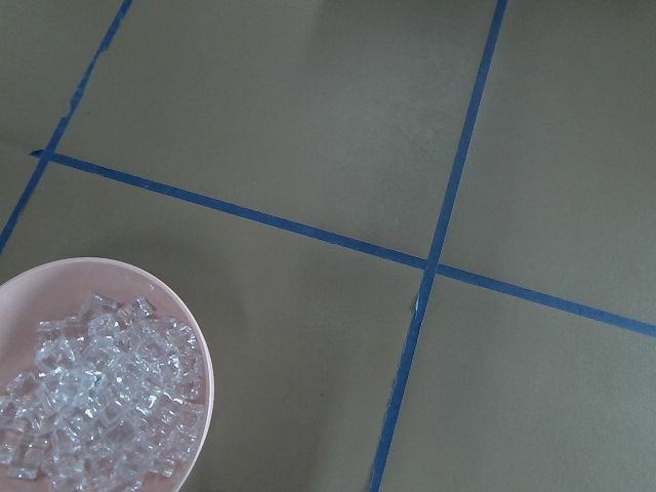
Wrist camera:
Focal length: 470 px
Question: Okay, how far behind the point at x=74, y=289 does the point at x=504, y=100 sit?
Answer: about 4.0 inches

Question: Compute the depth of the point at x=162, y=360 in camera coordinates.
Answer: about 15.1 inches

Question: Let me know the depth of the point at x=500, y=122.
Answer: about 18.9 inches

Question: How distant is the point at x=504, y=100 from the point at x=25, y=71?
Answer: about 20.2 inches

